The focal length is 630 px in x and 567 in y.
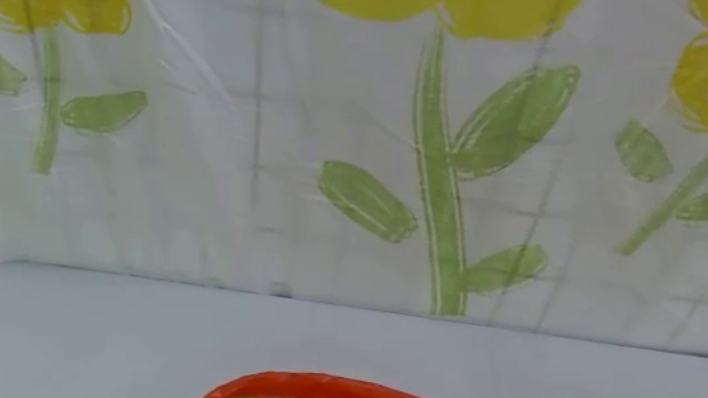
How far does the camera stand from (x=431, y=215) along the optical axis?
0.641 metres

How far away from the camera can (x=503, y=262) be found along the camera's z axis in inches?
26.27

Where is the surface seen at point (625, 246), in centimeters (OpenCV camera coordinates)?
(26.7, 5.3, 63.8)

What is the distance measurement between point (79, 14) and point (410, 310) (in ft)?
1.555

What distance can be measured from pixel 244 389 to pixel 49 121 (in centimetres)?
33.9

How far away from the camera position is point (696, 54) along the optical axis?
526mm

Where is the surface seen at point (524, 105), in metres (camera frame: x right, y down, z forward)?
(0.147, -0.089, 0.570)

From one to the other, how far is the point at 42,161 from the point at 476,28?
17.08 inches

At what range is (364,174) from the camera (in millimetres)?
619

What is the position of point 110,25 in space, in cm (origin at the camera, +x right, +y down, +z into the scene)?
(-21.2, -16.7, 54.9)

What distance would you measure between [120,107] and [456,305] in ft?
1.404

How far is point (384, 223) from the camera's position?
650 millimetres

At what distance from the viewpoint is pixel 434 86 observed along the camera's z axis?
1.844 ft

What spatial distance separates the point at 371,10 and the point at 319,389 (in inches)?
14.26

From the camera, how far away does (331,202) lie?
0.645 meters

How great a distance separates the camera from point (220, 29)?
0.560 metres

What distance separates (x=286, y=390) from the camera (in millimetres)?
545
